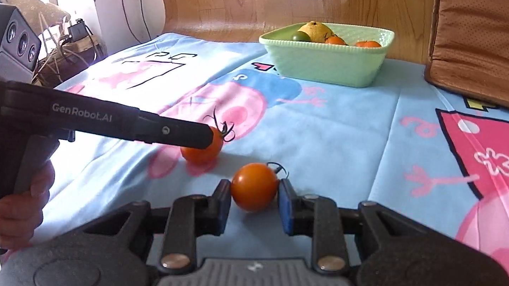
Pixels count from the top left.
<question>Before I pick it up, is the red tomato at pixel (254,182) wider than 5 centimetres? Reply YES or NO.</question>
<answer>NO</answer>
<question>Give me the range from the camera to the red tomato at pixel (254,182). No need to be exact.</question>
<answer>About 13 centimetres from the camera.</answer>
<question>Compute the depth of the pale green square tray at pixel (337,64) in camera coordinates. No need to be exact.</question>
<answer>Maybe 29 centimetres.</answer>
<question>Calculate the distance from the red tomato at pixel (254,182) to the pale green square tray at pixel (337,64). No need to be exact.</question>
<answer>About 21 centimetres, straight-line.</answer>
